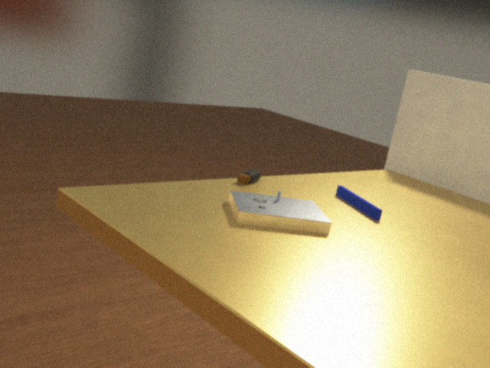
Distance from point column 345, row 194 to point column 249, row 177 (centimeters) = 17.0
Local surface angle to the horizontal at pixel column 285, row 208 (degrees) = 0
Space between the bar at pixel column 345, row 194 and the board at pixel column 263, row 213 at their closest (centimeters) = 10.2
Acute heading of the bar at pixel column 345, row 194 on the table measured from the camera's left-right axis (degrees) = 70
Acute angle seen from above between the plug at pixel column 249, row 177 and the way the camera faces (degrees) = 24
